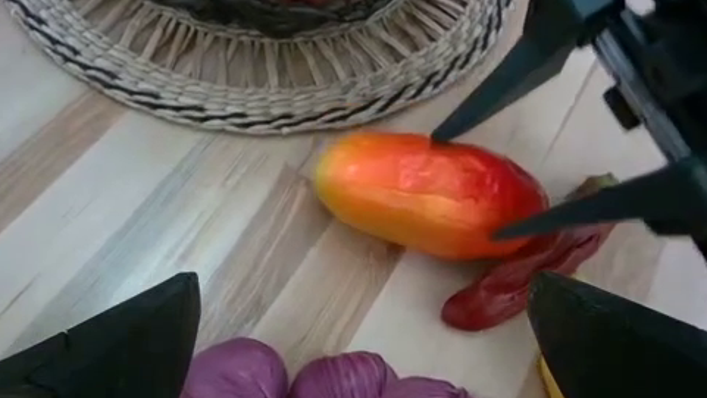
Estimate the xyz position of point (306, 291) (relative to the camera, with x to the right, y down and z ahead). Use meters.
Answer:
(-0.025, 0.048, 0.246)

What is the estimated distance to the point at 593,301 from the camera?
3.48 inches

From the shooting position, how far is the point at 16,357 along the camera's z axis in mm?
63

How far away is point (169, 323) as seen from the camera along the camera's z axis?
3.39 inches

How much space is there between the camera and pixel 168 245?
24.0cm

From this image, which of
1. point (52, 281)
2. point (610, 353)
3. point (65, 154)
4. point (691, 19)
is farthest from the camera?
point (65, 154)

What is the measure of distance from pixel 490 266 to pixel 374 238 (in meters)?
0.068

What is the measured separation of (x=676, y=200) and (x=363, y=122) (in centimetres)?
16.4

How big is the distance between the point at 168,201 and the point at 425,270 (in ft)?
0.476

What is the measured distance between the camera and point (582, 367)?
0.089 metres

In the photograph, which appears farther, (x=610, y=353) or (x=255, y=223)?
(x=255, y=223)

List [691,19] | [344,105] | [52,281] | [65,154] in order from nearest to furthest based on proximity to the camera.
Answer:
[691,19], [52,281], [65,154], [344,105]

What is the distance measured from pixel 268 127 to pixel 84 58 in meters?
0.115

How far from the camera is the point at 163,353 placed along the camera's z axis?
8.4cm

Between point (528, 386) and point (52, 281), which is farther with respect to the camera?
point (528, 386)

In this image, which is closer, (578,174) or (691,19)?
(691,19)

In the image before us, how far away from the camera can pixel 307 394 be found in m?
0.192

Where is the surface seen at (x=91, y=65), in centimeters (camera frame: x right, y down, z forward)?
(-15.2, -7.8, 26.6)

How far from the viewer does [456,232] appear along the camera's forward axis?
0.234 meters

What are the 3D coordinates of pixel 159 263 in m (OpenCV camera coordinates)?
(-0.099, 0.033, 0.236)

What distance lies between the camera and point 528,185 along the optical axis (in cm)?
24.1

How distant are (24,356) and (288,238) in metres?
0.193

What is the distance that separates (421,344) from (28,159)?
0.754ft
